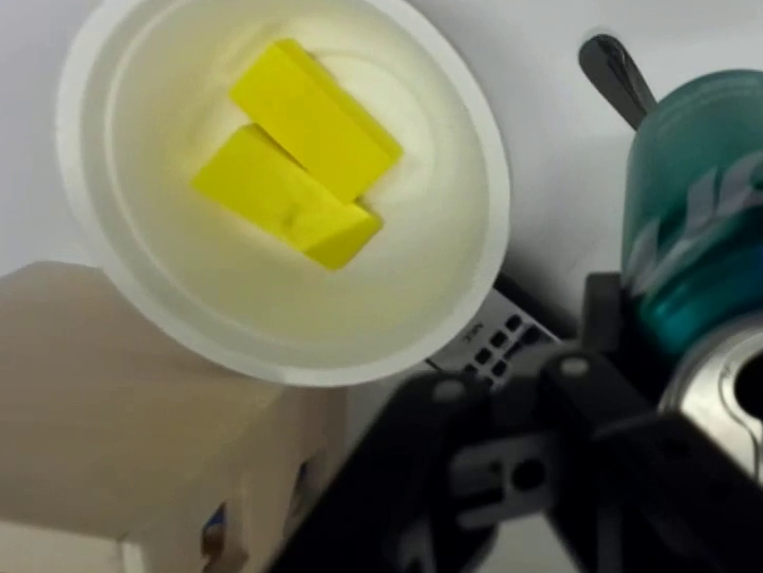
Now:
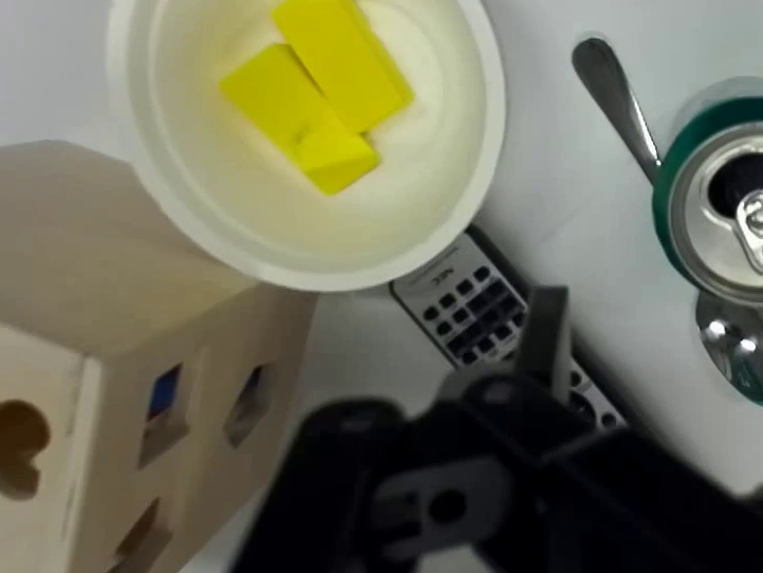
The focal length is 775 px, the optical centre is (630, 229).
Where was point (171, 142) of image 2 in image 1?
[155, 255]
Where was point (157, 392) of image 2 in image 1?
[206, 530]
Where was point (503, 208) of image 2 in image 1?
[520, 243]
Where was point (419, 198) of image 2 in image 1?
[431, 257]
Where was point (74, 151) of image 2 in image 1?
[55, 270]
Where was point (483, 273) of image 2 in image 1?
[515, 322]
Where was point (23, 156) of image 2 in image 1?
[3, 292]
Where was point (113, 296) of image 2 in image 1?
[135, 448]
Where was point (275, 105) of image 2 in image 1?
[256, 191]
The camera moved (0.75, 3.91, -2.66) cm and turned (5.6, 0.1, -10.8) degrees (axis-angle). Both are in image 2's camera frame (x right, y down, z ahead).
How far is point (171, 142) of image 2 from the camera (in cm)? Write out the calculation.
Match in image 1: (155, 255)
Lens distortion: small
Corrected for the turn = (155, 255) rotated by (-5.6, -0.1, 10.8) degrees = (148, 241)
Parallax in y = 241 - 142 = 99 px
Pixels from centre = 241 - 229 = 12 px
Depth = (focal length · move down - pixels from centre · move ahead) / parallax = (775 · 3.91 - 12 · (-2.66)) / 99 = (3030.25 - (-31.92)) / 99 = 3062.17 / 99 = 30.9 cm
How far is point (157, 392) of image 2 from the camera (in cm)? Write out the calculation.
Match in image 1: (206, 530)
Lens distortion: small
Corrected for the turn = (206, 530) rotated by (-5.6, -0.1, 10.8) degrees = (130, 531)
Parallax in y = 531 - 392 = 139 px
Pixels from centre = 531 - 229 = 302 px
Depth = (focal length · move down - pixels from centre · move ahead) / parallax = (775 · 3.91 - 302 · (-2.66)) / 139 = (3030.25 - (-803.32)) / 139 = 3833.57 / 139 = 27.6 cm
